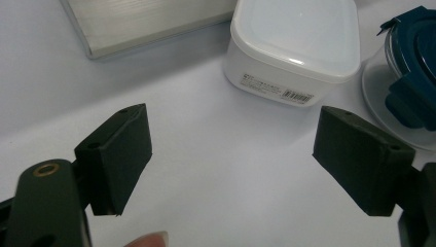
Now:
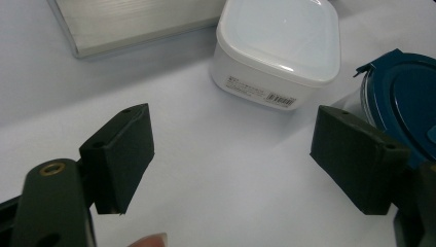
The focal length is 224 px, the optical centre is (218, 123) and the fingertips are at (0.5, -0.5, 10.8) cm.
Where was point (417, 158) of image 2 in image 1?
out of view
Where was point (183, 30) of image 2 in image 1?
[195, 27]
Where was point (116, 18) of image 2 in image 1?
[128, 17]
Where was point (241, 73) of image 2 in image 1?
[256, 70]
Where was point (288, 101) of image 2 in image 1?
[305, 98]
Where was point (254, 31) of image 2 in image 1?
[269, 26]
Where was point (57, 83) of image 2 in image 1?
[71, 85]
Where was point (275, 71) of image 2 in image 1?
[291, 67]
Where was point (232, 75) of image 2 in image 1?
[247, 72]
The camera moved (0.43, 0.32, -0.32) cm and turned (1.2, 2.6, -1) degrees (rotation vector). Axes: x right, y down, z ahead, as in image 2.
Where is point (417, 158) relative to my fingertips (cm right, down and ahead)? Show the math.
In image 1: out of view, so can't triangulate
Depth by eye ≈ 16.2 cm
Right of the camera ≈ 14.6 cm
Down from the camera ≈ 2.6 cm
Offset = (right, down, depth) − fingertips = (14.6, 2.6, 16.2) − (0.5, -0.5, 10.8) = (14.1, 3.1, 5.4) cm
Would the fingertips close on that exact spot? no
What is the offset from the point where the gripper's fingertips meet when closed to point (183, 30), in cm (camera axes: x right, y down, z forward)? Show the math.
In image 1: (195, 27)
Lens distortion: small
Corrected for the turn = (195, 27) rotated by (-1.2, -2.6, 1) degrees = (187, 32)
Parallax in x = 187 − 183 = 4 px, too small to triangulate
Depth by eye ≈ 24.6 cm
Right of the camera = (x − centre x) × depth ÷ focal length = (183 − 218) × 24.6 ÷ 224 = -3.8 cm
Down from the camera = (y − centre y) × depth ÷ focal length = (30 − 123) × 24.6 ÷ 224 = -10.2 cm
Offset = (right, down, depth) − fingertips = (-3.8, -10.2, 24.6) − (0.5, -0.5, 10.8) = (-4.3, -9.7, 13.8) cm
Would the fingertips close on that exact spot? no
